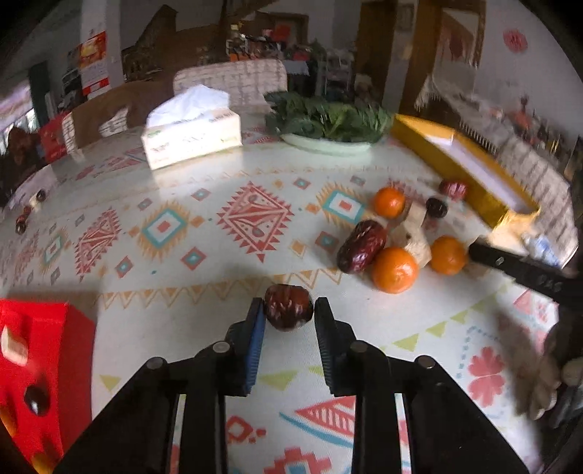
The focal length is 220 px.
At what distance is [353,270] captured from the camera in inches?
5.85

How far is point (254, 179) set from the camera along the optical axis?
0.795 feet

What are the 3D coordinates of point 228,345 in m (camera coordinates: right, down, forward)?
(-0.023, 0.037, 0.076)

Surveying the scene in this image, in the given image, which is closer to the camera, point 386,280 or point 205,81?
point 386,280

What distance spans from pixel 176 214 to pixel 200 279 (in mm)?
85

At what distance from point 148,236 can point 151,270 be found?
0.042m

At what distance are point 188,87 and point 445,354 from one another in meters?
0.868

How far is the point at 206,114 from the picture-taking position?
25.3 cm

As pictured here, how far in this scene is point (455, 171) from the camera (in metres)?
0.258

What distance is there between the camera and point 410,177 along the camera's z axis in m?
0.275

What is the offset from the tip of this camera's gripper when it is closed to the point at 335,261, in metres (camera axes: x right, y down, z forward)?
(0.035, -0.023, 0.042)

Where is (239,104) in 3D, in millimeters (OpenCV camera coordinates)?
(-176, -488, 650)

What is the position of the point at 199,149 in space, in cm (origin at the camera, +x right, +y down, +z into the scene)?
(-12.3, -13.0, 26.5)

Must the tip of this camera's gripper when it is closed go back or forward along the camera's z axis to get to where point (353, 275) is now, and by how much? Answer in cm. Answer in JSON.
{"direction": "forward", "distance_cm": 3.4}

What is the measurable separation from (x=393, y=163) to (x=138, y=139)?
484 mm

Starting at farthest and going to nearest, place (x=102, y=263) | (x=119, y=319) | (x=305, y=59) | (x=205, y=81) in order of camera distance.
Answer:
(x=305, y=59) → (x=205, y=81) → (x=102, y=263) → (x=119, y=319)

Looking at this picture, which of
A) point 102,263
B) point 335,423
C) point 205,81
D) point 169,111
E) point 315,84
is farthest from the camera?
point 315,84

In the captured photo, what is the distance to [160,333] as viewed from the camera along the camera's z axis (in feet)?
0.409

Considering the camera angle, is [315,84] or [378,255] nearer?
[378,255]

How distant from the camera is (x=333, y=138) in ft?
0.928

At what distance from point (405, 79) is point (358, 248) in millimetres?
2848

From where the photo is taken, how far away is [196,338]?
0.414 feet

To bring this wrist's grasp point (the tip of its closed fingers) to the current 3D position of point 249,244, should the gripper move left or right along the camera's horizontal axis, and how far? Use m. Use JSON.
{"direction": "left", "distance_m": 0.033}

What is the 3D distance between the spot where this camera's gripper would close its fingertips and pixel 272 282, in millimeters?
31

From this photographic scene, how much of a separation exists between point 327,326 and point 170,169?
0.278 metres

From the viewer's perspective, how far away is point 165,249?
17.1 cm
